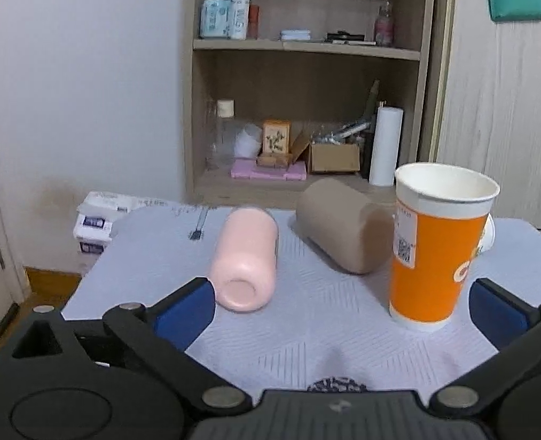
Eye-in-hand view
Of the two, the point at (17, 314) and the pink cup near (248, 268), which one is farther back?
point at (17, 314)
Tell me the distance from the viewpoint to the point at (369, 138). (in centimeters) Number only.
90.5
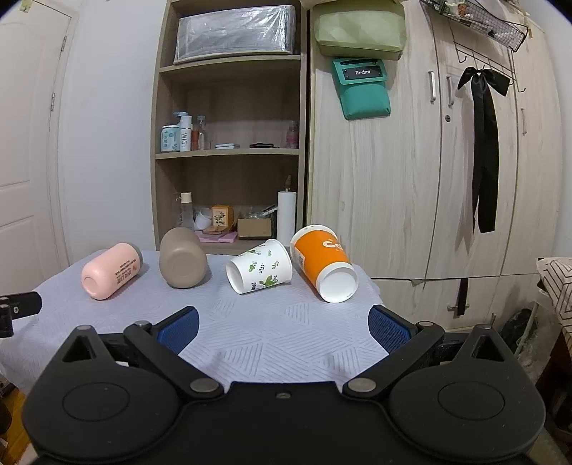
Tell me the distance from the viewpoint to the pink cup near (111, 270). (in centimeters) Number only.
32.2
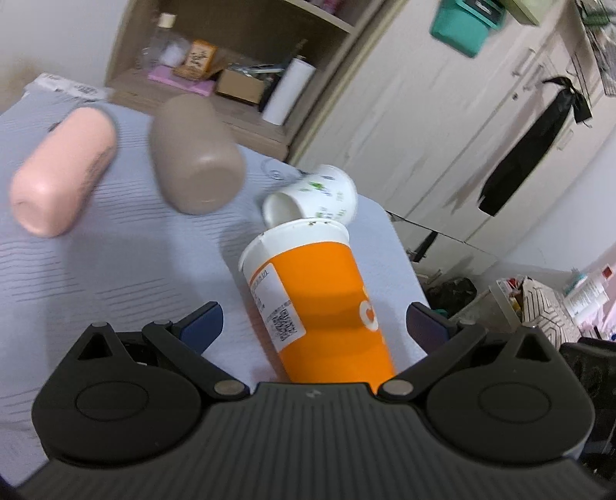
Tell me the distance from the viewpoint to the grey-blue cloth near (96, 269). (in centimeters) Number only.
15.6
